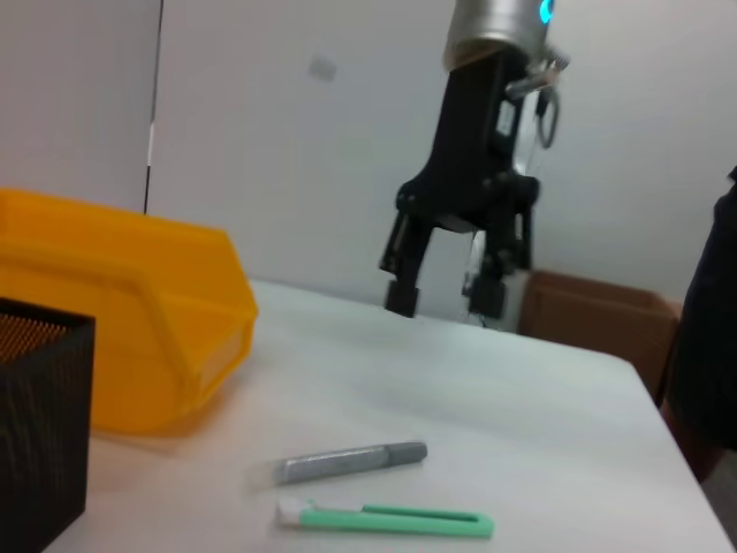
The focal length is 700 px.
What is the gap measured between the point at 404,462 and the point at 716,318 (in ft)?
2.540

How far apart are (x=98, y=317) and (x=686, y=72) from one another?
6.820 ft

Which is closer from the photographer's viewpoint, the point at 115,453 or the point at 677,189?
the point at 115,453

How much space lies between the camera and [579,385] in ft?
2.498

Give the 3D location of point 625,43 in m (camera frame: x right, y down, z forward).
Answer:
(0.768, -0.687, 2.054)

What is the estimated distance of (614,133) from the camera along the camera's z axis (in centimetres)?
212.5

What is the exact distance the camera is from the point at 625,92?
209.1cm

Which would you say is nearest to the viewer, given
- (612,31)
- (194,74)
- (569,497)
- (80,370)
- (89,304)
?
(80,370)

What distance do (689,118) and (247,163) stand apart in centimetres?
172.6

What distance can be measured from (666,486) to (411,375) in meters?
0.252

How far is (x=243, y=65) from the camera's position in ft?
2.656

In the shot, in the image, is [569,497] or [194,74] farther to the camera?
[194,74]

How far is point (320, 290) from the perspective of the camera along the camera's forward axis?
0.852 m

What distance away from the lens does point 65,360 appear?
0.334 metres

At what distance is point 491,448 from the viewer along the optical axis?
0.568 metres

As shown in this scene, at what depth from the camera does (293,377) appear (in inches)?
25.82

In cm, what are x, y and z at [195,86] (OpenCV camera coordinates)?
(-19.2, -22.4, 81.8)

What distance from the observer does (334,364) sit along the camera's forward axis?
0.705 m

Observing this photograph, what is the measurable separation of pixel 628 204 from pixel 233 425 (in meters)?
1.914

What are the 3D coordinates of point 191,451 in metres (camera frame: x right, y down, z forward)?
(-0.118, 0.119, 0.491)

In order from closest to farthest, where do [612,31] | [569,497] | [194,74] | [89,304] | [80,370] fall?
[80,370] → [89,304] → [569,497] → [194,74] → [612,31]

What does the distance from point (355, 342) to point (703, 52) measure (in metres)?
1.767

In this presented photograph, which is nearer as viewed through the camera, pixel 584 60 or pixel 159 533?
pixel 159 533
